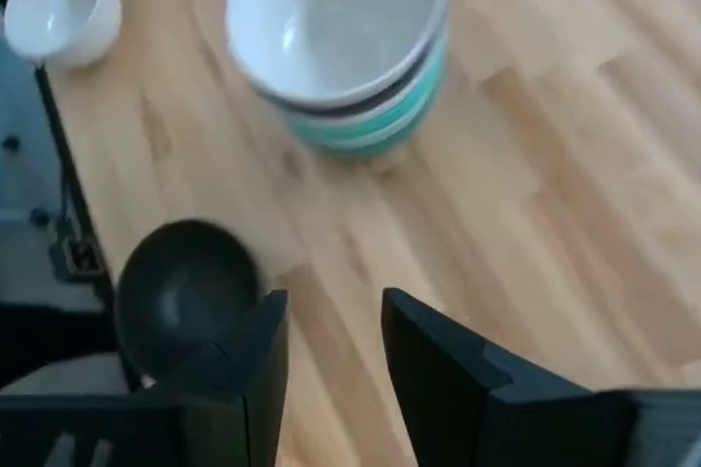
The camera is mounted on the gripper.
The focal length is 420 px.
TCP to the black bowl at column 190, row 287 along tool axis:
0.304 m.
the black bowl at column 190, row 287 left or right of hand:
Left.
